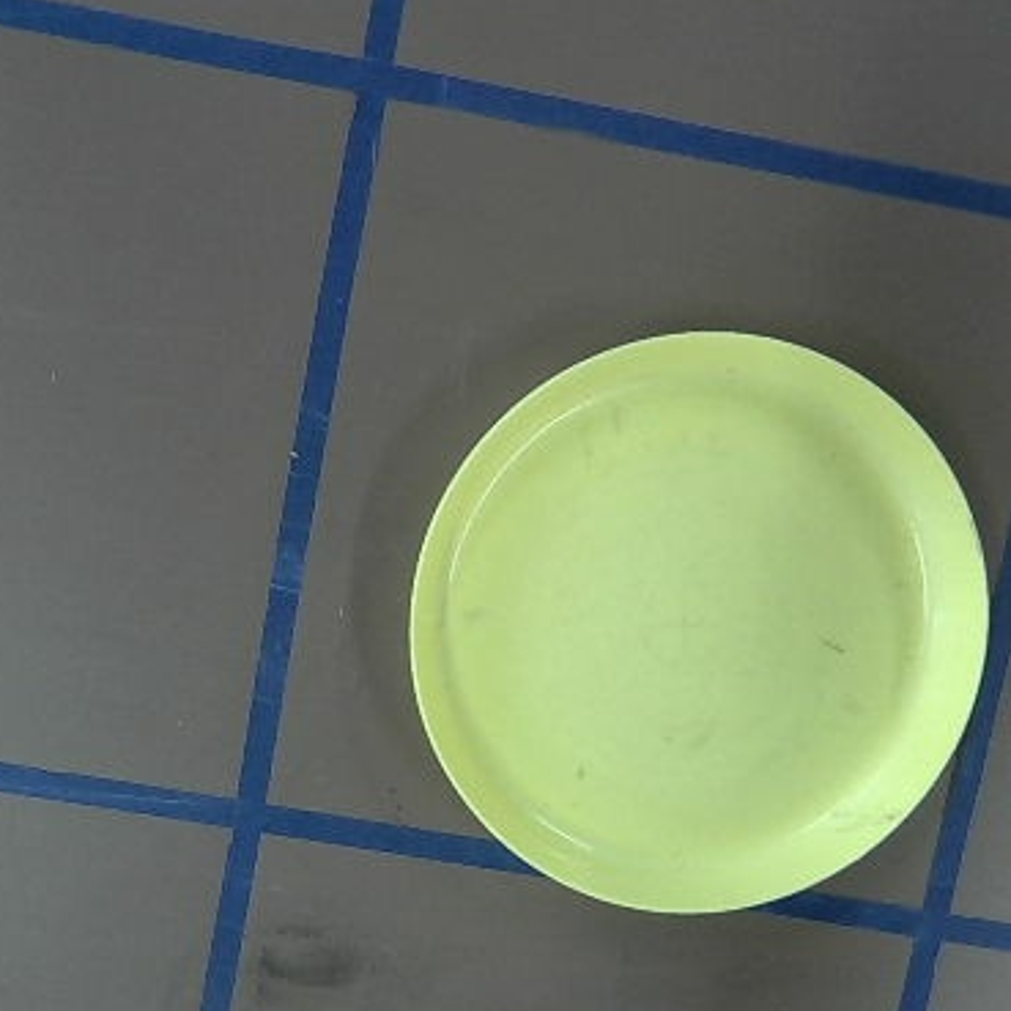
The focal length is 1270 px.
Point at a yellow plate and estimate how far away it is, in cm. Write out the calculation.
Location: (697, 620)
Endpoints: (698, 335), (698, 910)
Apparent span = 910 − 335 = 575 px
Real span ≈ 18.6 cm
Distance = focal length × real span / apparent span = 1270 × 18.6 / 575 = 41.1 cm
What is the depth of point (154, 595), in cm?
41.3
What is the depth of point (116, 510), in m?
0.409
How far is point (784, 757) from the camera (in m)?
0.423
